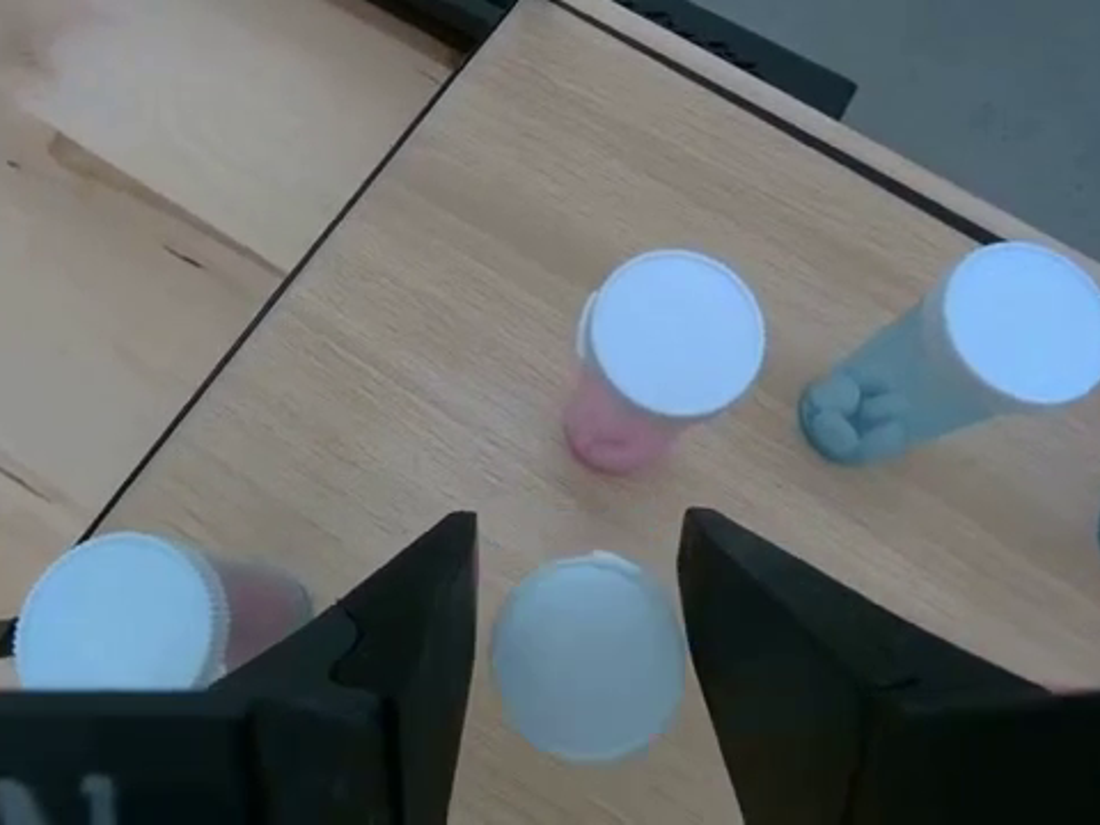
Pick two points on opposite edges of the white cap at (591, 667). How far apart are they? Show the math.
Real span ≈ 2.4 cm
Edge pixels: (551, 565), (627, 755)
Apparent span = √((627 - 551)² + (755 - 565)²) = 205 px
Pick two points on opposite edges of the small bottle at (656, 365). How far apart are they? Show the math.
Real span ≈ 2.4 cm
Edge pixels: (600, 289), (697, 420)
Apparent span = √((697 - 600)² + (420 - 289)²) = 163 px
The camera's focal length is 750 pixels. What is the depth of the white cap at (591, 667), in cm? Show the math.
Distance from the camera = focal length × real span / apparent span = 750 × 2.4 / 205 = 8.8 cm
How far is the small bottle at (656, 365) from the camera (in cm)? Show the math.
Distance from the camera = focal length × real span / apparent span = 750 × 2.4 / 163 = 11.0 cm
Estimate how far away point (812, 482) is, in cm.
16.8
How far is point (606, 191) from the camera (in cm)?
18.5
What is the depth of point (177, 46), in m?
0.245
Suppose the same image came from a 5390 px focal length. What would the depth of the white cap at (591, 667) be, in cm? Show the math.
Distance from the camera = focal length × real span / apparent span = 5390 × 2.4 / 205 = 63.1 cm
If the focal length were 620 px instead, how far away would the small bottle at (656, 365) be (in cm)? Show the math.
Distance from the camera = focal length × real span / apparent span = 620 × 2.4 / 163 = 9.1 cm
